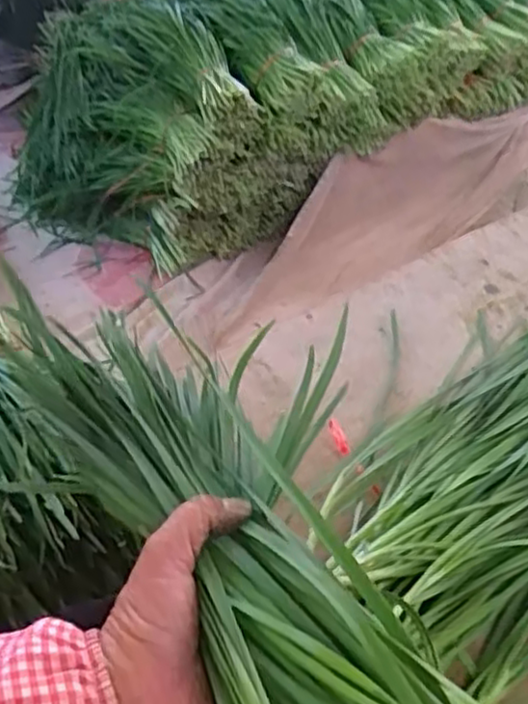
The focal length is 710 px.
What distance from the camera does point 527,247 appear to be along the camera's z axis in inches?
30.22

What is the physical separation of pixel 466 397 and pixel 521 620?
7.32 inches

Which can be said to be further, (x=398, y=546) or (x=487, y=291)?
(x=487, y=291)

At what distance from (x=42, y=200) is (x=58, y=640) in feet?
4.006

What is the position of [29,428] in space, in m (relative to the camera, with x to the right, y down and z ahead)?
(-0.269, 0.087, 0.819)

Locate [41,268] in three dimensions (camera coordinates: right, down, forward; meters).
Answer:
(-0.430, -0.163, 1.368)

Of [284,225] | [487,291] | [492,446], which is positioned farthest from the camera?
[284,225]

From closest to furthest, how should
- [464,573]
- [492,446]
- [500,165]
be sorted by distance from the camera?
[464,573] → [492,446] → [500,165]

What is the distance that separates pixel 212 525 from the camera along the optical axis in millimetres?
340

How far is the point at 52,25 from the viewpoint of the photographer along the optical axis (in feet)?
5.009

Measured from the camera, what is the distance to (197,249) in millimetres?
1286

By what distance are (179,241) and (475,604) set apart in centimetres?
95.2

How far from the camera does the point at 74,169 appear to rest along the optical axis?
4.349 feet

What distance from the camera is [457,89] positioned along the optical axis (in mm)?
1390

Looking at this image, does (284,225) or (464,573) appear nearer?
(464,573)

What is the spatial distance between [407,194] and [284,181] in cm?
29.9

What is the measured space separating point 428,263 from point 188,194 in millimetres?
583

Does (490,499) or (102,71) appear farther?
(102,71)

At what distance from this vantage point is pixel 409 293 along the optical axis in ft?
2.290

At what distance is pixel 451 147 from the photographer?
1.453 meters

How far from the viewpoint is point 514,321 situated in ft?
2.203

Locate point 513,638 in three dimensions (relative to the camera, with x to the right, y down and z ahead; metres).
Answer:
(0.147, 0.169, 0.430)

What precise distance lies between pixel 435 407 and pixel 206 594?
0.293 m
